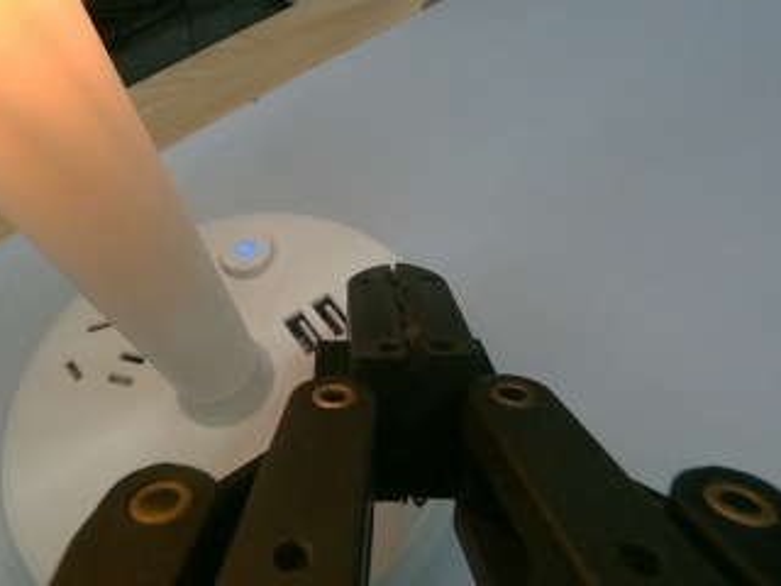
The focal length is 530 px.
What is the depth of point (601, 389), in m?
0.150
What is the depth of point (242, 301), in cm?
14.6
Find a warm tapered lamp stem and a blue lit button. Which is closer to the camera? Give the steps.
Warm tapered lamp stem: at (118, 206), depth: about 7.1 cm
Blue lit button: at (245, 250), depth: about 15.4 cm
Compare the depths: 7.1 < 15.4
Answer: warm tapered lamp stem
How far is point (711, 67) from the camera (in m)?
0.222
